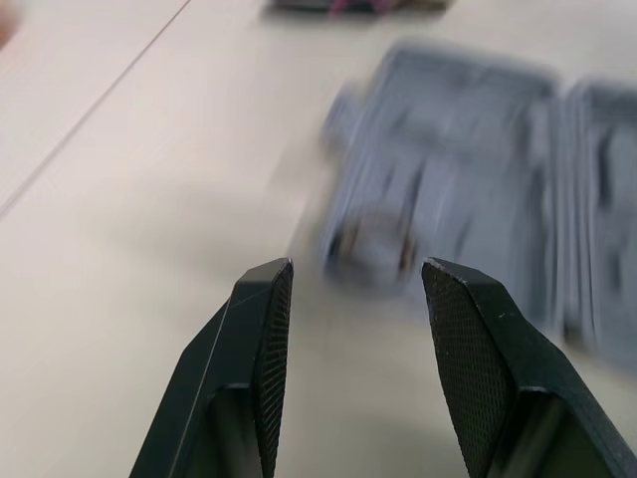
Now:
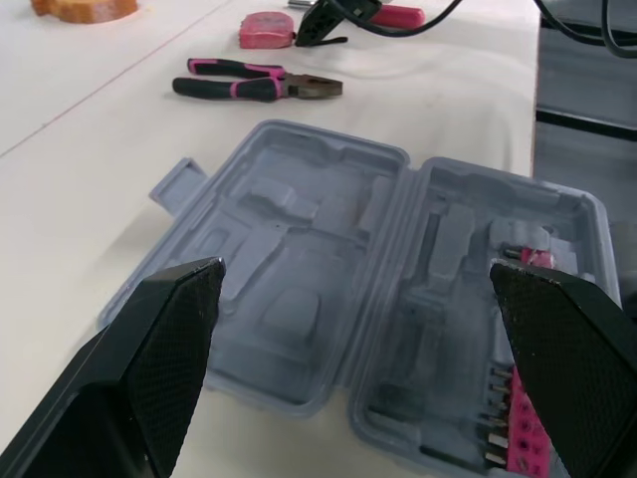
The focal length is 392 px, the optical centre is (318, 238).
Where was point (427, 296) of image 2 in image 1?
[616, 218]
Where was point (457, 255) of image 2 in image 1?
[634, 175]
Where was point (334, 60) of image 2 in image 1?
out of view
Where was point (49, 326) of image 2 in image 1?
hidden
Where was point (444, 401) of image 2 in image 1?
out of view
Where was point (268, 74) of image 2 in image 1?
out of view
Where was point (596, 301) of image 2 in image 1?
on the gripper
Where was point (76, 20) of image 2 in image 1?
out of view
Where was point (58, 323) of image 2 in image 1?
hidden
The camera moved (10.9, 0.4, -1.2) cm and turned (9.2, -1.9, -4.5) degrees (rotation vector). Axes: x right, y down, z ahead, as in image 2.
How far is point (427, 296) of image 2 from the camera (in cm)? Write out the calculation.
Same point in image 1: (616, 218)
Lens distortion: small
Without the rotation = (616, 218) rotated by (-9.2, 1.9, 4.5) degrees = (638, 306)
Shift in x = 638 - 427 = 211 px
Pixels from centre = 638 - 318 = 320 px
Depth = (focal length * move right - pixels from centre * move ahead) / shift = (392 * 10.9 - 320 * (-1.2)) / 211 = (4272.8 - (-384)) / 211 = 4656.8 / 211 = 22.1 cm
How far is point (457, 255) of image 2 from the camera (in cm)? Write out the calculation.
Same point in image 1: (634, 175)
Lens distortion: too large to triangulate
Depth: about 22.8 cm
